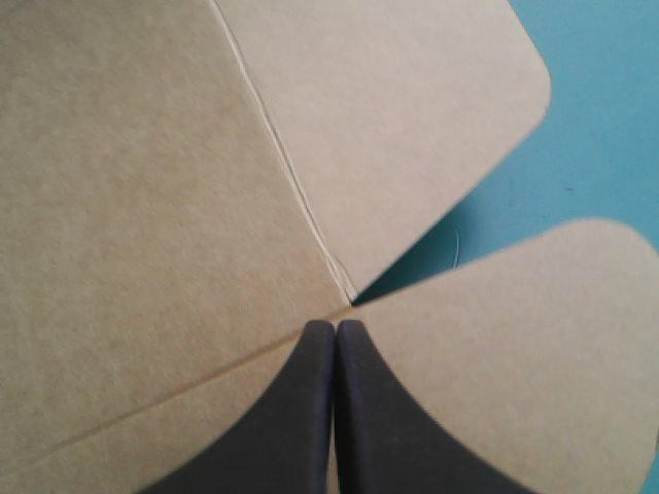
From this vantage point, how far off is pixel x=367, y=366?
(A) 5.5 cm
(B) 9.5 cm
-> (B)
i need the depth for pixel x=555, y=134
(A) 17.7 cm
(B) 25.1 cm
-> (B)
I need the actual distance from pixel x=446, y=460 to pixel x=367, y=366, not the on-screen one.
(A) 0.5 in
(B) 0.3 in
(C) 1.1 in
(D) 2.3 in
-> (C)
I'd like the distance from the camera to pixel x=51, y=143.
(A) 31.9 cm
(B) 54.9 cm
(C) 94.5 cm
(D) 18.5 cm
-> (D)
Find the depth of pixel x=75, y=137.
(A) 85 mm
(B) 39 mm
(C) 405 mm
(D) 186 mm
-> (D)
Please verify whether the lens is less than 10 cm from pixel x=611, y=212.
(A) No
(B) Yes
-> (A)
